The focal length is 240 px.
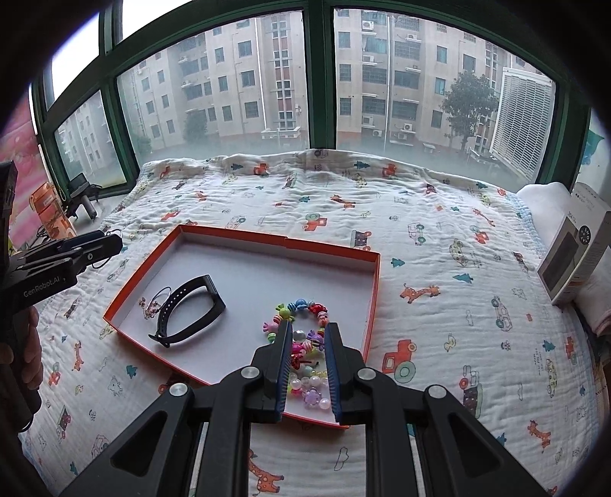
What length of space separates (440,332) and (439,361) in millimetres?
34

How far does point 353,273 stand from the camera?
279 mm

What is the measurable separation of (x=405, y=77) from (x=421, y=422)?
0.532 metres

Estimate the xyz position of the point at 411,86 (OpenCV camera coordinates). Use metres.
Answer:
(0.212, -0.361, 0.341)

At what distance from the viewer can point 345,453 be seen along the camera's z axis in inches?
5.63

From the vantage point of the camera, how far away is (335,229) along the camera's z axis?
1.113ft

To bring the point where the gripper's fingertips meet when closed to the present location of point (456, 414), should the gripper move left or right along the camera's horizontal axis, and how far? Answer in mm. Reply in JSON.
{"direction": "right", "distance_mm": 44}

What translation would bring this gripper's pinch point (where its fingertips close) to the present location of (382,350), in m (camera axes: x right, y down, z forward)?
(0.073, 0.047, 0.081)

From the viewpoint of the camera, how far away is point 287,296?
26.1 cm

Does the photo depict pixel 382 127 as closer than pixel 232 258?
No

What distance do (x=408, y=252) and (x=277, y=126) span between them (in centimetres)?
39.5

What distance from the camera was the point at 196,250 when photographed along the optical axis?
0.328 metres

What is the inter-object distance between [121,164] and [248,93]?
0.479 m

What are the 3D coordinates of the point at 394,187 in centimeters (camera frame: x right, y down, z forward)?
(17.4, -15.3, 42.4)

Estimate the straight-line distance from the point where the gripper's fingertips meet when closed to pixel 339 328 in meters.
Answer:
0.108

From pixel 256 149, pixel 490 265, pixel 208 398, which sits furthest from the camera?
pixel 256 149

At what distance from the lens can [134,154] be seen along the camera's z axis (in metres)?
0.541

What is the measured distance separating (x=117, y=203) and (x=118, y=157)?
0.151 metres

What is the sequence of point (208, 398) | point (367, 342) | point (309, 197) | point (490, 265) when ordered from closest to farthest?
point (208, 398)
point (367, 342)
point (490, 265)
point (309, 197)

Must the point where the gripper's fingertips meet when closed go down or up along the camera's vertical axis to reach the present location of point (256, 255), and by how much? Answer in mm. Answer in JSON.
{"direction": "up", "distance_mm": 49}

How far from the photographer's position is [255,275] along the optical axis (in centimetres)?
28.6

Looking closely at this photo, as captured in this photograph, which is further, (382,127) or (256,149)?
(256,149)

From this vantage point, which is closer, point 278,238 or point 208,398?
point 208,398

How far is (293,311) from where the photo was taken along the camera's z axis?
9.62 inches

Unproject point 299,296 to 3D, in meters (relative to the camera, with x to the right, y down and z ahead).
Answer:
(-0.008, 0.036, 0.260)

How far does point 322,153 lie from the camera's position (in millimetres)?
442

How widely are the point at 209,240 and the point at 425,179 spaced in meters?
0.443
